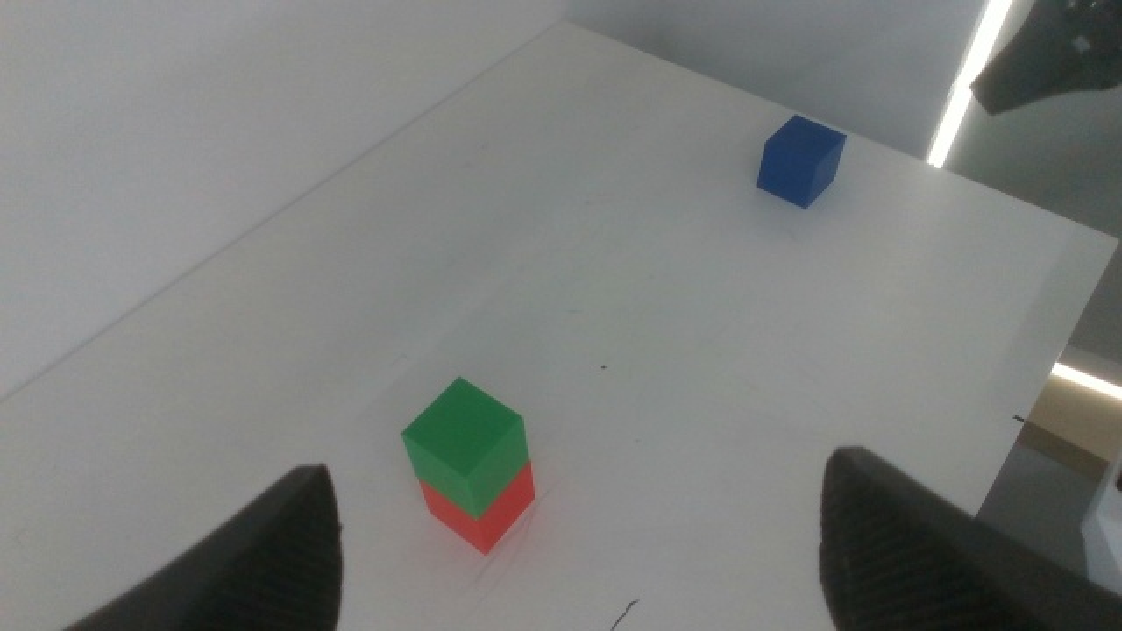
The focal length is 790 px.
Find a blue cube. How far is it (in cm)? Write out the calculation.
Location: (803, 146)
Edge pixels: (783, 199), (815, 123)
Apparent span = √((815 − 783)² + (199 − 123)²) = 82 px
Real span ≈ 7.0 cm
Depth = focal length × real span / apparent span = 790 × 7.0 / 82 = 67.4 cm
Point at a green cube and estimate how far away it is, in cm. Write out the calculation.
Location: (465, 437)
Edge pixels: (426, 409), (509, 481)
Apparent span = √((509 − 426)² + (481 − 409)²) = 110 px
Real span ≈ 6.6 cm
Depth = focal length × real span / apparent span = 790 × 6.6 / 110 = 47.4 cm
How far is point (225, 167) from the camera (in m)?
0.637
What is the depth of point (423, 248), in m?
0.733
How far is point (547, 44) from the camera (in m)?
0.922
